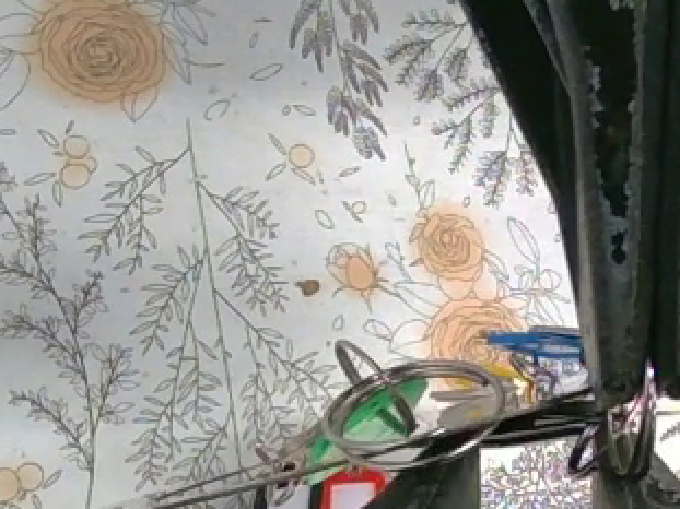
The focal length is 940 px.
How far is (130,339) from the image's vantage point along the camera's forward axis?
0.34 meters

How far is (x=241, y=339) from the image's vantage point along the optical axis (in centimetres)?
34.1

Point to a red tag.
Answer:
[346, 499]

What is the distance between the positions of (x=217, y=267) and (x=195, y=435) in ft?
0.20

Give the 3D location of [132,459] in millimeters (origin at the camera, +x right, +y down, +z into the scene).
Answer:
(-66, 68, 323)

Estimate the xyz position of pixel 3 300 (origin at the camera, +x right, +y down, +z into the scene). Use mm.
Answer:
(-105, 16, 332)

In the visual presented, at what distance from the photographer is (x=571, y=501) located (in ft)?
1.12

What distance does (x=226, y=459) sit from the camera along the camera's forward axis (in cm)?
32.8

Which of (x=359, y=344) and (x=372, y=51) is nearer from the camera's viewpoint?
(x=359, y=344)

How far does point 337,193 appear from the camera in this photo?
36.4 cm

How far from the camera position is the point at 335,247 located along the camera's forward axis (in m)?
0.36

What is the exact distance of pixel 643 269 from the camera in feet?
0.32

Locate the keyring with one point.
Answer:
(628, 433)

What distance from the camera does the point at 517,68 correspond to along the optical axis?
127 millimetres

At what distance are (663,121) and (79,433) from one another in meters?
0.27

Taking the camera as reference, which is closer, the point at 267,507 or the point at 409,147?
the point at 267,507

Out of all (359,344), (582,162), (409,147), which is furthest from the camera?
(409,147)

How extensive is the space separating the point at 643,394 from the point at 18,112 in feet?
0.95

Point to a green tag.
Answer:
(368,422)

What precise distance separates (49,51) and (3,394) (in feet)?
0.40
